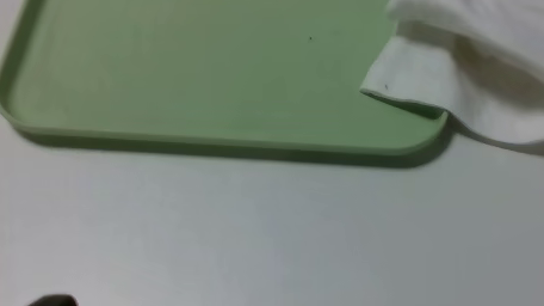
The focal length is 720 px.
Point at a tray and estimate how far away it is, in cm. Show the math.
Pixel: (204, 7)
Endpoints: (23, 13), (383, 13)
Apparent span = 383 − 23 = 360 px
Real span ≈ 22.0 cm
Depth = focal length × real span / apparent span = 720 × 22.0 / 360 = 44.0 cm
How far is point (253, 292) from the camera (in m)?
0.356
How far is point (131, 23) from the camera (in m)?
0.443
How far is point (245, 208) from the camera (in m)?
0.381
